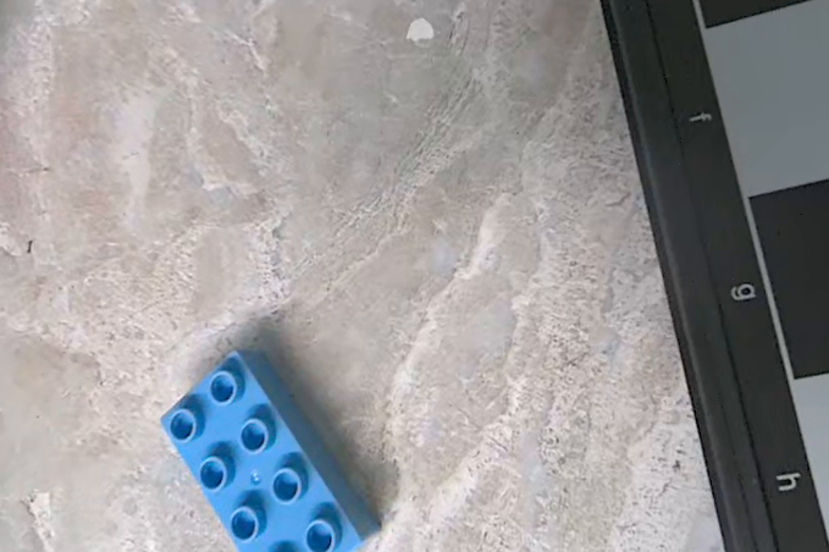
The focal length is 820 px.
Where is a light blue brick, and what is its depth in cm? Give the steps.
Pixel: (288, 507)
Edge pixels: (215, 512), (321, 438)
Apparent span = √((321 - 215)² + (512 - 438)²) = 129 px
Actual span ≈ 3.6 cm
Distance = focal length × actual span / apparent span = 820 × 3.6 / 129 = 22.9 cm
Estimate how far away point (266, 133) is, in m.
0.265
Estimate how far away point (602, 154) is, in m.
0.235
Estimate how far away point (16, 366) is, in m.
0.277
